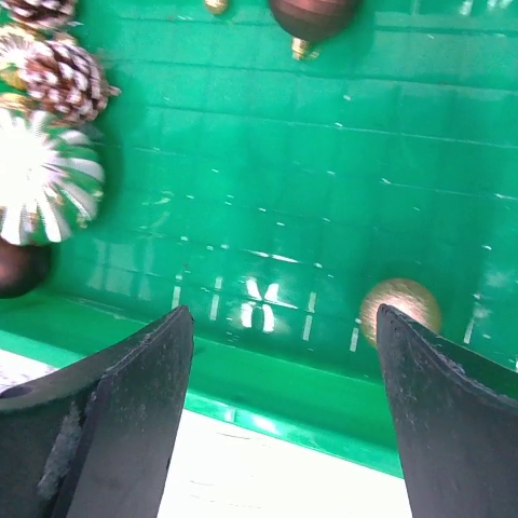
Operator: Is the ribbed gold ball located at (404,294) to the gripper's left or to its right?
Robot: Pretty sure it's right.
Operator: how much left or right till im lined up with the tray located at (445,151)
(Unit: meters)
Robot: Estimate: 0.082 m right.
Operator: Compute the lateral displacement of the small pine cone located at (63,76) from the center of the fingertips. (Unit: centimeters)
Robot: My estimate is 12.1 cm left.
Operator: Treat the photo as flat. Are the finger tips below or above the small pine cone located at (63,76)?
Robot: In the photo, the finger tips are below the small pine cone located at (63,76).
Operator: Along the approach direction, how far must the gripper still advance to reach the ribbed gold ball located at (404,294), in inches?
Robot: 1.3 in forward.
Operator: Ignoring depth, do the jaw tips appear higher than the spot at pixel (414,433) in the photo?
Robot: Yes.
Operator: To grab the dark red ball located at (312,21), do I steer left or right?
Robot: Right, no doubt.
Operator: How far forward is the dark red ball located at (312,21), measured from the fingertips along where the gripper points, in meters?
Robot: 0.131 m or so.
